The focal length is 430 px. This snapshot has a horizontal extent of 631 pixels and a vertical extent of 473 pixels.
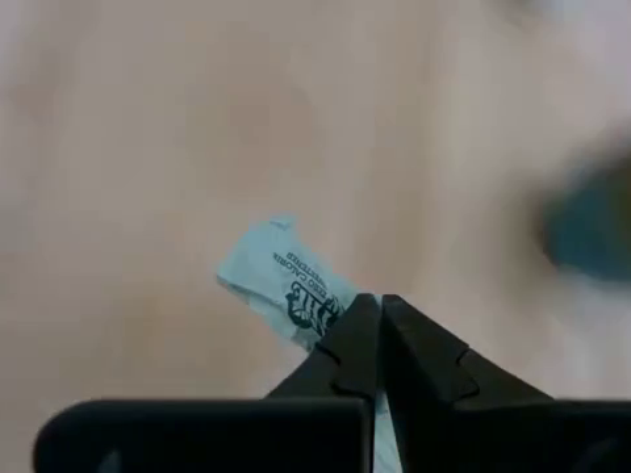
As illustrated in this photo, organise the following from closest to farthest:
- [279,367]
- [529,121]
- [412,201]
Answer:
[279,367], [412,201], [529,121]

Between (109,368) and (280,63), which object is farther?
(280,63)

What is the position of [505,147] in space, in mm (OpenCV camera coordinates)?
(117, -54, 257)

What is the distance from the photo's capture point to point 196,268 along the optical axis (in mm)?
183

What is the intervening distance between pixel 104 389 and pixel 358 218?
131 mm

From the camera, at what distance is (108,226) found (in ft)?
0.566

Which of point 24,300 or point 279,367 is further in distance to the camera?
point 279,367

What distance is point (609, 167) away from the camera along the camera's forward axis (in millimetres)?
233

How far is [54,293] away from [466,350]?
15.3 cm

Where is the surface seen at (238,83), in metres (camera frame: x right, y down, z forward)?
(-0.035, -0.071, 0.200)

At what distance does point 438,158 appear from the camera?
0.776 ft

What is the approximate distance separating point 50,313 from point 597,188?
0.885 ft

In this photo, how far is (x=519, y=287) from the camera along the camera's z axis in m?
0.247

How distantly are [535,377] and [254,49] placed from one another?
0.236 meters

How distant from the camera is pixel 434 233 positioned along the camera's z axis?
23.0 centimetres

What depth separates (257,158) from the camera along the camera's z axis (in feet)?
0.650

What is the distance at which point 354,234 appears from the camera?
0.212m

